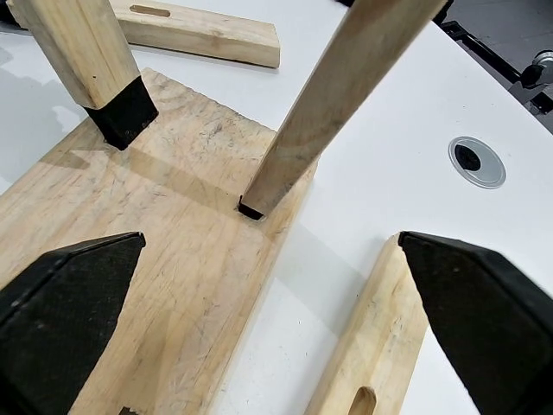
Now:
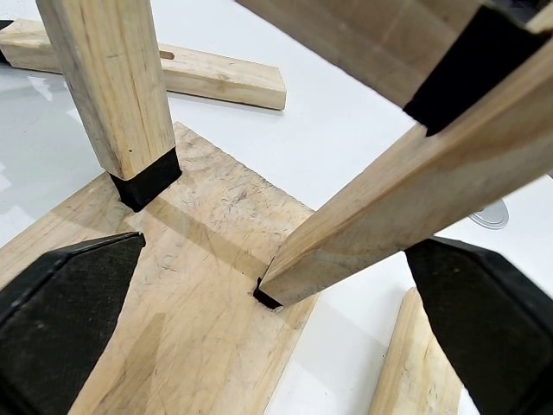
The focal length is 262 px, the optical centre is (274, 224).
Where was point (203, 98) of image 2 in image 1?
[199, 56]
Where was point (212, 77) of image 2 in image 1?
[206, 33]
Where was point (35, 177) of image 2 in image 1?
[41, 127]
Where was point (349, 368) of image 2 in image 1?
[324, 304]
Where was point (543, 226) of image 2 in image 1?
[542, 188]
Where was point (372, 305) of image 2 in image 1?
[352, 251]
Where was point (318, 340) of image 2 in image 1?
[296, 278]
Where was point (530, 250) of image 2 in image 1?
[525, 209]
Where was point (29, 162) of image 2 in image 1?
[36, 114]
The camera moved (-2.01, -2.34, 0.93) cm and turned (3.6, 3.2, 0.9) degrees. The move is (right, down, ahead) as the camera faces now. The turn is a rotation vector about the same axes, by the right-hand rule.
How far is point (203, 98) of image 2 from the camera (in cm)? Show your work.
Match in image 1: (199, 56)
Lens distortion: small
Without the rotation = (199, 56) rotated by (-3.6, -3.2, -0.9) degrees = (184, 77)
Shift in y = 77 - 98 = -21 px
Pixels from centre = 77 - 224 = -147 px
Depth = (focal length · move down - pixels from centre · move ahead) / shift = (262 · (-2.34) - (-147) · 0.93) / (-21) = (-613.08 - (-136.71)) / (-21) = -476.37 / (-21) = 22.7 cm
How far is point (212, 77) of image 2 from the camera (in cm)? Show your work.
Match in image 1: (206, 33)
Lens distortion: small
Without the rotation = (206, 33) rotated by (-3.6, -3.2, -0.9) degrees = (191, 56)
Shift in x = 191 - 212 = -21 px
Pixels from centre = 191 - 274 = -83 px
Depth = (focal length · move right - pixels from centre · move ahead) / shift = (262 · (-2.01) - (-83) · 0.93) / (-21) = (-526.62 - (-77.19)) / (-21) = -449.43 / (-21) = 21.4 cm
